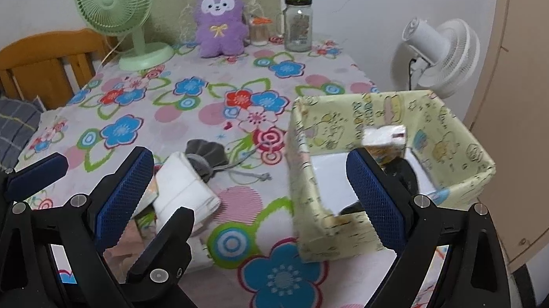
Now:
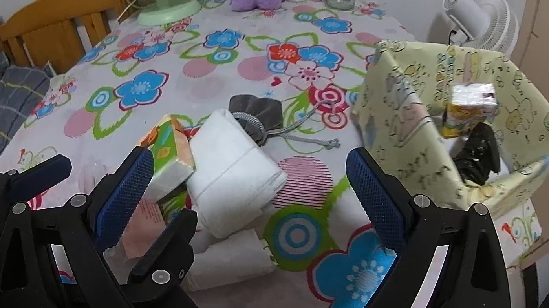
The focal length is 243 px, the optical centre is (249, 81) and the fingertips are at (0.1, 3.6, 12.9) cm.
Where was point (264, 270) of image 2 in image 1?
[202, 265]
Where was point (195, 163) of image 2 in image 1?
[158, 190]
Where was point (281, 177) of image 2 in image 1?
[214, 201]
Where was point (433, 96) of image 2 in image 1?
[354, 136]
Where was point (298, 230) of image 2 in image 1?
[232, 239]
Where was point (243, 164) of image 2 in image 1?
[188, 191]
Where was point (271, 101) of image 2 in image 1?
[217, 144]
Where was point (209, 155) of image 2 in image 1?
[167, 185]
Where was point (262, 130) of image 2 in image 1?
[208, 167]
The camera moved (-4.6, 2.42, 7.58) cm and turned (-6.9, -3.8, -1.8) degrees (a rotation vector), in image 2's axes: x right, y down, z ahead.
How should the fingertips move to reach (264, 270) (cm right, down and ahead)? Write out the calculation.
In image 1: (202, 265)
Lens distortion: too large to triangulate
Estimated depth ~ 12.5 cm
Right of the camera ~ 1.0 cm
Down from the camera ~ 12.6 cm
From the fingertips = (right, down, depth) - fingertips = (1.0, 12.6, 12.5) - (0.1, 3.6, 12.9) = (0.9, 9.0, -0.4) cm
Would the fingertips close on that exact spot? no
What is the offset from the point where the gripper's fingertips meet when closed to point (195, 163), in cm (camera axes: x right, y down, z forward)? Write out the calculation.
In image 1: (158, 190)
Lens distortion: too large to triangulate
Estimated depth ~ 18.3 cm
Right of the camera ~ -4.3 cm
Down from the camera ~ 6.5 cm
From the fingertips = (right, down, depth) - fingertips = (-4.3, 6.5, 18.3) - (0.1, 3.6, 12.9) = (-4.4, 2.9, 5.4) cm
Would the fingertips close on that exact spot? no
